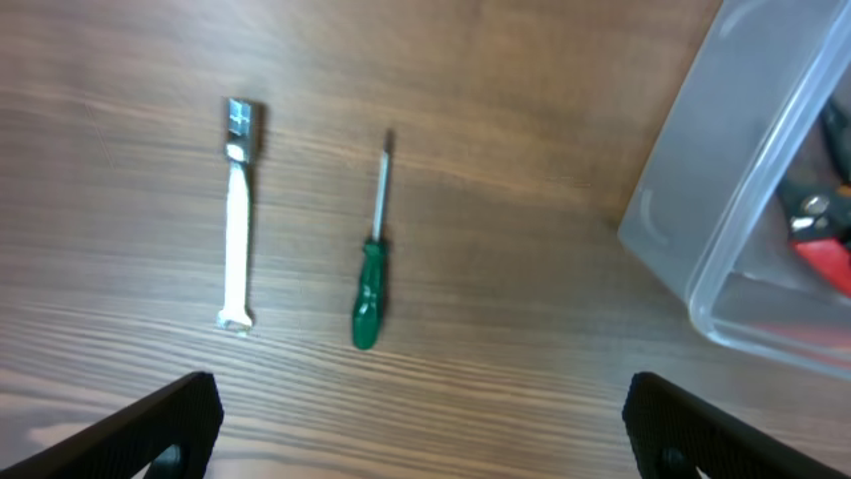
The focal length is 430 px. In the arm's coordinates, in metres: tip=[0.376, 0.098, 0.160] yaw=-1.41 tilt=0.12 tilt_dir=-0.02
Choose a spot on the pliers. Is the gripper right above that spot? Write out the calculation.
Pliers: at (817, 204)
Where the gripper would land: (418, 203)
Gap right in the image ≈ 0.239 m
Gap up in the image ≈ 0.004 m
Image right, in the arm's axes = (cos(yaw), sin(yaw)) = (cos(-1.41), sin(-1.41)) = (0.160, -0.987)
Image up, in the arm's axes = (-sin(yaw), cos(yaw)) = (0.987, 0.160)
Move = gap right · image right + gap up · image up = 0.239 · (0.160, -0.987) + 0.004 · (0.987, 0.160) = (0.042, -0.235) m
New position = tip + move = (0.376, 0.098) + (0.042, -0.235) = (0.418, -0.137) m
Distance to move = √(0.042² + (-0.235)²) = 0.239 m
Lined up (within 0.02 m)? 0.239 ≥ 0.02, so no
